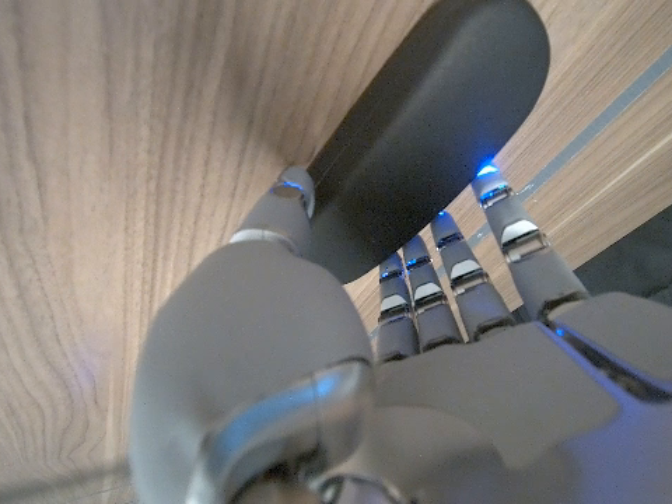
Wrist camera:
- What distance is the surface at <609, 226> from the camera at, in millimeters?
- 342 millimetres
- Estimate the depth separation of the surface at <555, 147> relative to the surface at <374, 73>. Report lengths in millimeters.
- 71 millimetres
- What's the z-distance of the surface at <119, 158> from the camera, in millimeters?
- 134 millimetres
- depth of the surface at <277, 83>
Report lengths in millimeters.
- 127 millimetres
